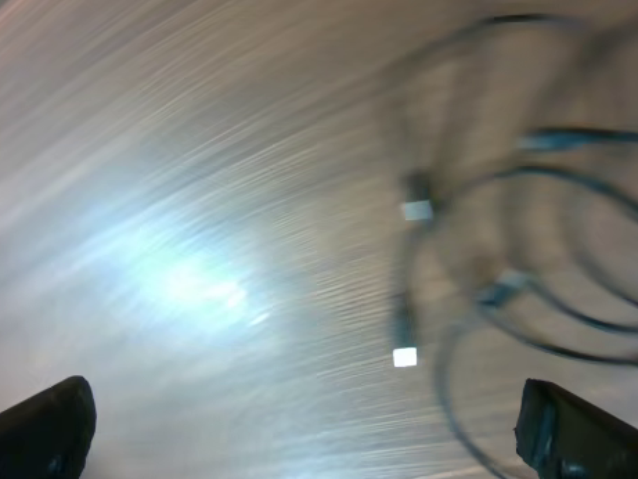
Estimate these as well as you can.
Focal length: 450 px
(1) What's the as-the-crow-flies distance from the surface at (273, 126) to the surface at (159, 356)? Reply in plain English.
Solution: The straight-line distance between the surface at (273, 126) and the surface at (159, 356) is 22.2 centimetres.
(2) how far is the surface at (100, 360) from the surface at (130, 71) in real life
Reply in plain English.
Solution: A string stretched from the surface at (130, 71) to the surface at (100, 360) would measure 26.2 centimetres.
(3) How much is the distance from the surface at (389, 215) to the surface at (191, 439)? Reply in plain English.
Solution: The distance separating the surface at (389, 215) and the surface at (191, 439) is roughly 26.2 centimetres.
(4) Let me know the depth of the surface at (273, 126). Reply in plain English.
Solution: Looking through the camera, the surface at (273, 126) is about 33.1 centimetres away.
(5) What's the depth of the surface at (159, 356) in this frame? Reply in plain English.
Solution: Looking through the camera, the surface at (159, 356) is about 39.1 centimetres away.
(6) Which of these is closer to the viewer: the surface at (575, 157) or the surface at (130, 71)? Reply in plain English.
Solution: In the depth comparison of the surface at (575, 157) and the surface at (130, 71), the closer one is the surface at (575, 157).
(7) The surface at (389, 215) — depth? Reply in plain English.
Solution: Seen from the camera, the surface at (389, 215) lies at a depth of 31.0 centimetres.
